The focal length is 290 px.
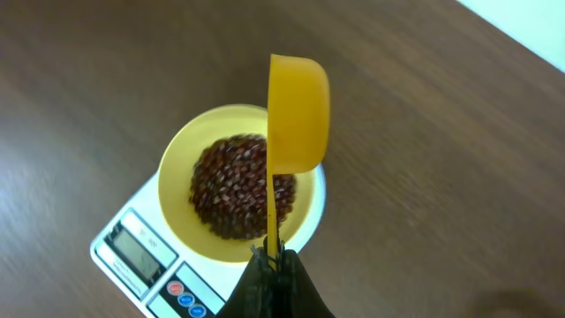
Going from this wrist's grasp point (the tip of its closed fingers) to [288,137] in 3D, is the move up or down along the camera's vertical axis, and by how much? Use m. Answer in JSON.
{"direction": "up", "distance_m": 0.043}

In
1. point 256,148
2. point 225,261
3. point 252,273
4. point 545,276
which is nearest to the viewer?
point 252,273

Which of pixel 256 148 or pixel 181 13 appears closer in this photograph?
pixel 256 148

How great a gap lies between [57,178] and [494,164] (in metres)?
0.47

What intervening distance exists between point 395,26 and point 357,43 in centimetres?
5.2

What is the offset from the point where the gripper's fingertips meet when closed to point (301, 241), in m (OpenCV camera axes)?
(0.019, 0.039, 0.162)

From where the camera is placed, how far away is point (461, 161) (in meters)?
0.30

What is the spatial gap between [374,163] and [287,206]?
0.11 metres

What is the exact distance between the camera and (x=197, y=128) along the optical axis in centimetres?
23.3

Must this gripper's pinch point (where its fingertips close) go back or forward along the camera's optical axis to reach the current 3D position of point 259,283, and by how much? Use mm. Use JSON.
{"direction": "back", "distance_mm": 26}

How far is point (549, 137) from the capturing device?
307 millimetres

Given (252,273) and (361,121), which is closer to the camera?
(252,273)

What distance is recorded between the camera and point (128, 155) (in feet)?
1.01

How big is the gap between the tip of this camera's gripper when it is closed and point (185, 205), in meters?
0.17

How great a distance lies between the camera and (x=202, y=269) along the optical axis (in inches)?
10.27

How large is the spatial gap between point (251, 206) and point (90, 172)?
0.19 meters

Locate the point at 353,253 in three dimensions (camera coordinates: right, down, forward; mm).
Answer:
(73, 95, 284)

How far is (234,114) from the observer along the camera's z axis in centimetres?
23.1

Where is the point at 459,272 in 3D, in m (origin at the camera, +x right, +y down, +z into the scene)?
(0.176, 0.112, 0.279)

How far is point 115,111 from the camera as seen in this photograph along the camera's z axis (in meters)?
0.32

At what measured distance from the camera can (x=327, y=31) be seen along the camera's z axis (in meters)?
0.34

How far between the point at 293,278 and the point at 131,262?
0.26m

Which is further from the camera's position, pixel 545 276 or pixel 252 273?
pixel 545 276

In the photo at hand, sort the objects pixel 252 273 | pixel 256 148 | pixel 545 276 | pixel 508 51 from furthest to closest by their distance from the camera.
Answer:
pixel 508 51
pixel 545 276
pixel 256 148
pixel 252 273

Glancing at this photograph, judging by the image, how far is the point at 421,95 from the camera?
1.046 feet

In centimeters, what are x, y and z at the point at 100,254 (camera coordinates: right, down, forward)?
(-17.2, 9.2, 27.1)

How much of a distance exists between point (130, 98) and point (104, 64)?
0.06m
